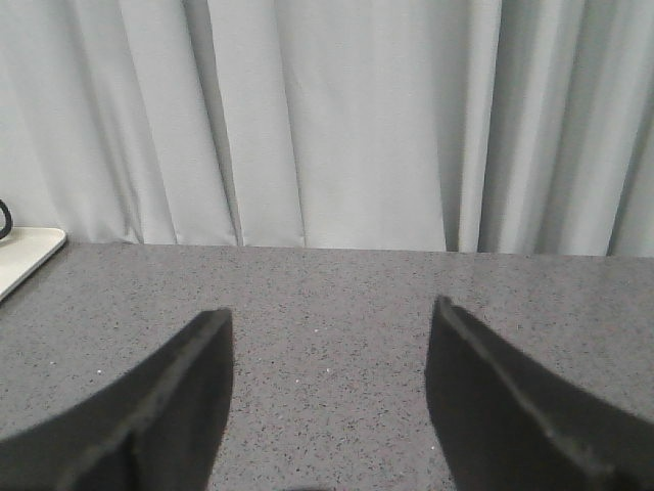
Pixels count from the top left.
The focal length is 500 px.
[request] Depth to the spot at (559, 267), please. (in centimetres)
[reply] About 65.4 cm from the camera.
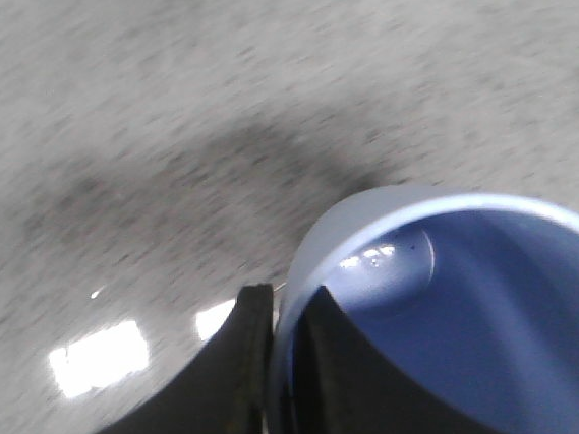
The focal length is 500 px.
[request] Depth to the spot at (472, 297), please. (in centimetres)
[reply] About 17.0 cm from the camera.
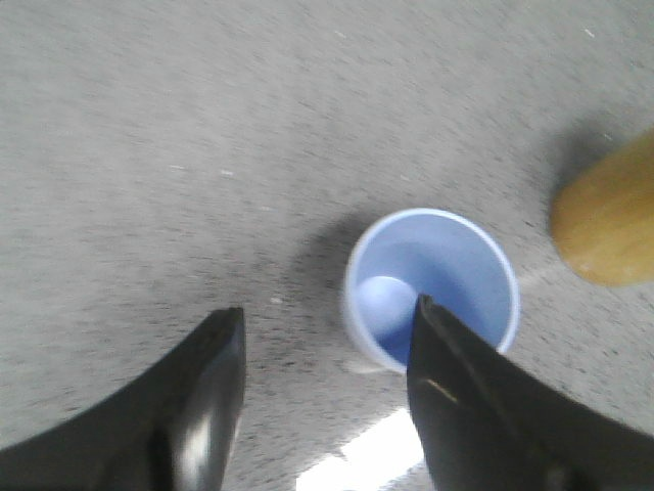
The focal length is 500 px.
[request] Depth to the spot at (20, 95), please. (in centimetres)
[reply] About 34.2 cm from the camera.
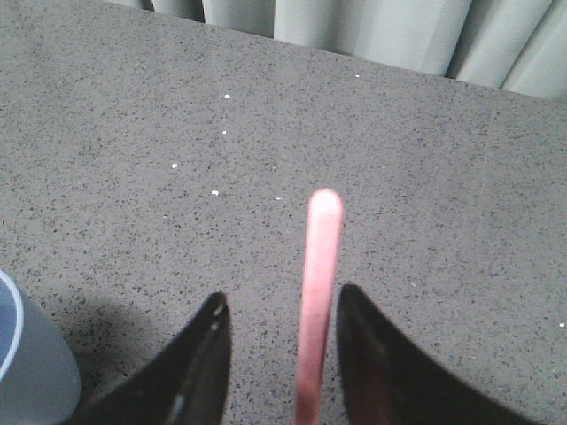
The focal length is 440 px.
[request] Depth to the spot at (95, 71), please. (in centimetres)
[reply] About 43.9 cm from the camera.
